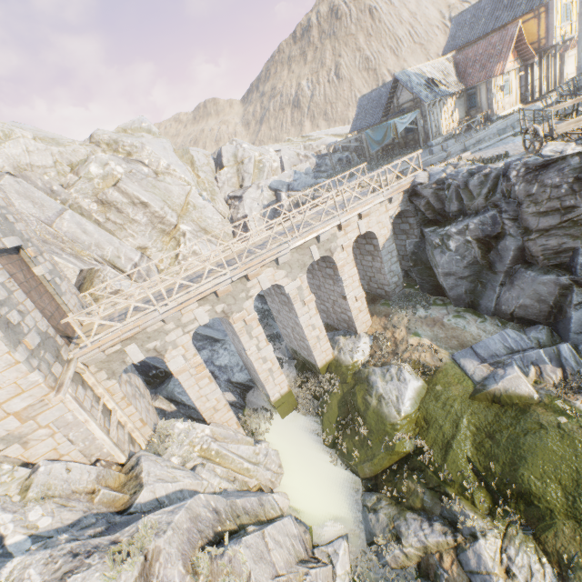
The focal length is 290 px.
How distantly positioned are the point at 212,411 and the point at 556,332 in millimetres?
15181

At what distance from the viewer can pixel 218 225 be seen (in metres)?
29.2

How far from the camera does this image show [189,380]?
12.4m

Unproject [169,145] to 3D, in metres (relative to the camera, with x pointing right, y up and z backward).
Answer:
(-12.95, 15.47, -31.03)

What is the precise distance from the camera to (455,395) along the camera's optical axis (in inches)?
464

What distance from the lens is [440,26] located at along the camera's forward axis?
248 feet

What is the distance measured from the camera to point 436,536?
858cm

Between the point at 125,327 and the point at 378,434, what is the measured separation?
415 inches

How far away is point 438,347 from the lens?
13.9 meters

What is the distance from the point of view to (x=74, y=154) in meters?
23.8

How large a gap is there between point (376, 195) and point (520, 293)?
800 centimetres

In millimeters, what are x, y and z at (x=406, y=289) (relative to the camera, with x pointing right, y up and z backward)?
(7328, 86, -18391)

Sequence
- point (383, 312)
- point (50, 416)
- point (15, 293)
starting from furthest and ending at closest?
point (383, 312)
point (15, 293)
point (50, 416)

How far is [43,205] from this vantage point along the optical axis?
59.8 ft

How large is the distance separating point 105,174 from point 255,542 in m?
27.2

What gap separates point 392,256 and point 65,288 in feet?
55.0

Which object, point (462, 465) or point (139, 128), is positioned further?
point (139, 128)

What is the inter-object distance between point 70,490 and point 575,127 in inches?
788

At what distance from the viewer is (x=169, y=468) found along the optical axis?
9055 mm

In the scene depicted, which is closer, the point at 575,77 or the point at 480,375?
the point at 480,375

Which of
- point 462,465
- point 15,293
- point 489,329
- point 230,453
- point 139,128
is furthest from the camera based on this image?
point 139,128

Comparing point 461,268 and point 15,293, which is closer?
point 15,293

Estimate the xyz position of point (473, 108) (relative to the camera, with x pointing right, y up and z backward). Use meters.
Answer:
(16.37, 16.37, -26.12)
